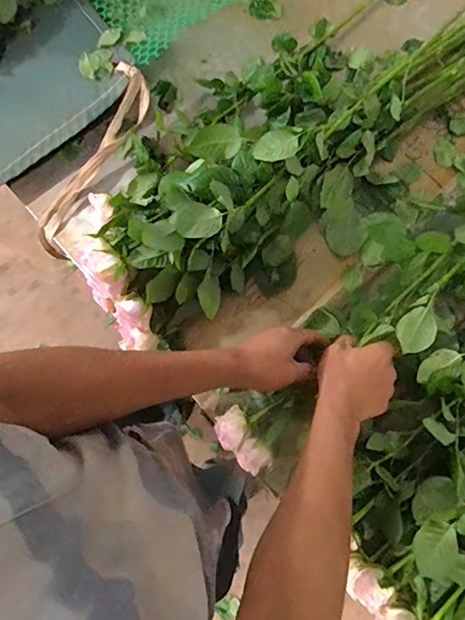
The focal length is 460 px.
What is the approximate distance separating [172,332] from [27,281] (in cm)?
101.9

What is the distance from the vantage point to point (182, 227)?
0.52 m

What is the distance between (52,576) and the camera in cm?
25.9

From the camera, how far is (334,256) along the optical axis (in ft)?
2.09

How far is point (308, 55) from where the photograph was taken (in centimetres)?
66.5

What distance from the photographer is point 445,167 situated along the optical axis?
636 mm

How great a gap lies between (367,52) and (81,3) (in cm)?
44.4

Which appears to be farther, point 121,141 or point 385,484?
point 121,141

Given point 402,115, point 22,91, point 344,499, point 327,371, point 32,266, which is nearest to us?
point 344,499

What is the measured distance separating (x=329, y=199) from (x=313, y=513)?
394mm

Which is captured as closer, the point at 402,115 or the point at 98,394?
the point at 98,394

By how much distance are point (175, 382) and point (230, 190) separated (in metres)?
0.24

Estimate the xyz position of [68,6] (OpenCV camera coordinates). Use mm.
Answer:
(-255, -473, 709)

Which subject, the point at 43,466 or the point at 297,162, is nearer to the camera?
the point at 43,466

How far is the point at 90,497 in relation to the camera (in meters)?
0.34

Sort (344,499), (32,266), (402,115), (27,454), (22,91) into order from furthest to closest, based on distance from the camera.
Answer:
(32,266)
(22,91)
(402,115)
(344,499)
(27,454)

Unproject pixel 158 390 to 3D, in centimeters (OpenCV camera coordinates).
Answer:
(-7.3, 8.1, 46.2)

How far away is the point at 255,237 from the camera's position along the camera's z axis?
0.56 m

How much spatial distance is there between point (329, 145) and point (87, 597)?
0.53 meters

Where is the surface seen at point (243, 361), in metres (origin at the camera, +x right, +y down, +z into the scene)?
(0.011, 0.054, 0.485)

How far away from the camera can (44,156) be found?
25.66 inches

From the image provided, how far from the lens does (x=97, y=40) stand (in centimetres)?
67.4

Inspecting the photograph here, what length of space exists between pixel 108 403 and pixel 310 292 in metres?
0.31
